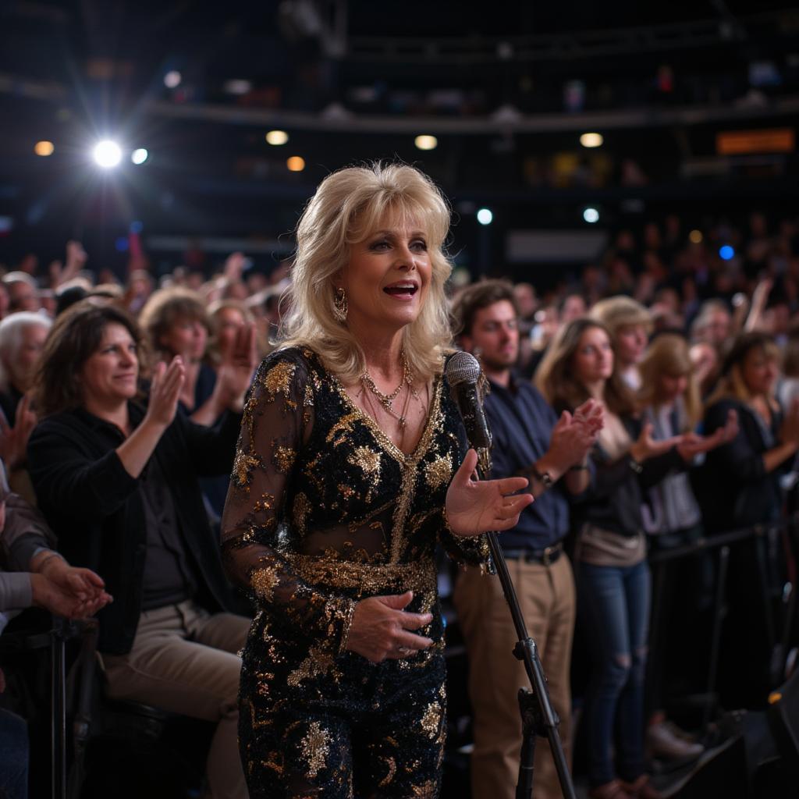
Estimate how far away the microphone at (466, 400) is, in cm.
156.9
